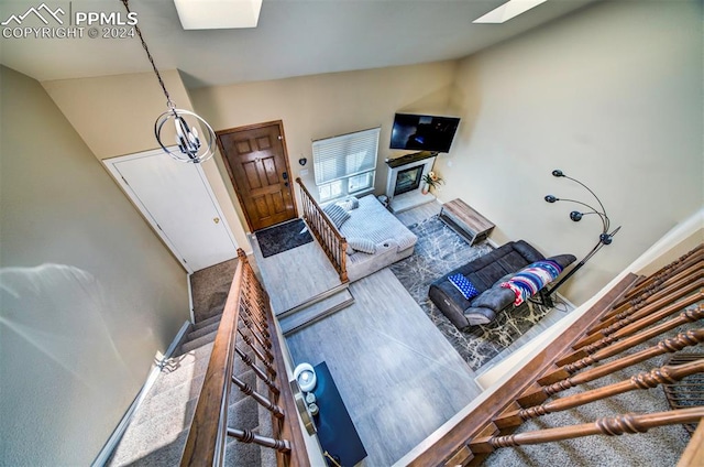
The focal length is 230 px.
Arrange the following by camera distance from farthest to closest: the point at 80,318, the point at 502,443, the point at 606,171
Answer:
the point at 606,171, the point at 80,318, the point at 502,443

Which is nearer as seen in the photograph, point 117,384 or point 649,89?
point 117,384

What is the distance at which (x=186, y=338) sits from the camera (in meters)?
2.91

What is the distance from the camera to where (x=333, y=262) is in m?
3.76

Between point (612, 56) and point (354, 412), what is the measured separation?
4914 mm

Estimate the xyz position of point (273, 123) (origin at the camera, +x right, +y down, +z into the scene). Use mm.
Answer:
(-1200, -1669, 3561)

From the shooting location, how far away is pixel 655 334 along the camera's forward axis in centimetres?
76

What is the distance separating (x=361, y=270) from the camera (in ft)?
12.2

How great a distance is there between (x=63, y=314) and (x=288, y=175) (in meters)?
3.15

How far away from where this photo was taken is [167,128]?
264cm

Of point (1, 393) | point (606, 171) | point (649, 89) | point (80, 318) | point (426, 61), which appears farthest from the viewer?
point (426, 61)

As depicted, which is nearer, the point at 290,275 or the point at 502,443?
the point at 502,443

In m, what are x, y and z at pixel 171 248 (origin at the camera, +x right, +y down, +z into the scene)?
(-2.64, 0.22, 3.41)

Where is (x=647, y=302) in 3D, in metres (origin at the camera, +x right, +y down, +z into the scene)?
(1.41, 0.33, 1.11)

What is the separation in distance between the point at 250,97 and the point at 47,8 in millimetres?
2044

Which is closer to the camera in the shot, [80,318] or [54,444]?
[54,444]

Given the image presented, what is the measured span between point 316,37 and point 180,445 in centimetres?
336

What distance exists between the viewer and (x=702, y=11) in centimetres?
209

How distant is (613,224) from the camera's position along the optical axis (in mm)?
2986

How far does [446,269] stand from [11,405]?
4428mm

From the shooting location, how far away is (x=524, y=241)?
398cm

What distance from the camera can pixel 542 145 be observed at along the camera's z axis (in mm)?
3477

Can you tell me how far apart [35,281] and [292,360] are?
7.28ft
